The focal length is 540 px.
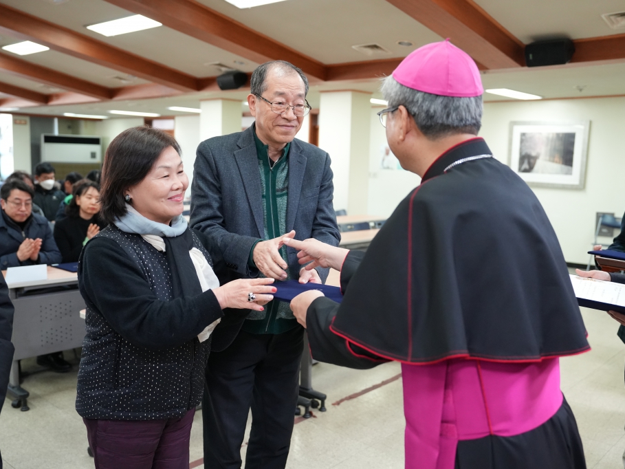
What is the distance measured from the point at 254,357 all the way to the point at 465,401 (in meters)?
0.98

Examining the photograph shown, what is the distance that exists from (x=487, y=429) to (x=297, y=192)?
3.66ft

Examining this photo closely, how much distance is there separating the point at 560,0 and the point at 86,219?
15.3 ft

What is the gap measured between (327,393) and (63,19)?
19.1ft

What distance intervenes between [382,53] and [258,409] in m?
6.07

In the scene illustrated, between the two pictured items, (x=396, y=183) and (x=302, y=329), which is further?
(x=396, y=183)

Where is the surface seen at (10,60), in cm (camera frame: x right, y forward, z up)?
(-535, 962, 309)

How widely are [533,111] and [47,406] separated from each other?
9.62 m

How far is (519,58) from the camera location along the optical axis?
643 centimetres

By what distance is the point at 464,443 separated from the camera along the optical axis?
115cm

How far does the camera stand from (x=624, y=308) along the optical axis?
1.63 meters

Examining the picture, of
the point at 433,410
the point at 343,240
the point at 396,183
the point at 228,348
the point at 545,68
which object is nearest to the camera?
the point at 433,410

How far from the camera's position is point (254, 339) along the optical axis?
1.94 meters

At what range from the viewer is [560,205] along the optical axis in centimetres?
1013

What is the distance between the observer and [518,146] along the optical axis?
34.6ft

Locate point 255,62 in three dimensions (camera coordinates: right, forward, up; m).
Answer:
(-0.78, 7.43, 2.36)

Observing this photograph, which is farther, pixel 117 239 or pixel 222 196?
pixel 222 196

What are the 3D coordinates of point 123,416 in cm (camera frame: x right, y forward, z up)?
(-54, 155, -52)

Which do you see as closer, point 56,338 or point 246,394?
point 246,394

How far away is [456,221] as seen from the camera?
1084 millimetres

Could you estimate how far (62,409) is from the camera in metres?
3.68

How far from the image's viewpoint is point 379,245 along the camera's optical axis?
1148 mm

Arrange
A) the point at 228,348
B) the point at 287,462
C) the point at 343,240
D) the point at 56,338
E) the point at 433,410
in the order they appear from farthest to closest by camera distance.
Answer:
the point at 343,240 → the point at 56,338 → the point at 287,462 → the point at 228,348 → the point at 433,410
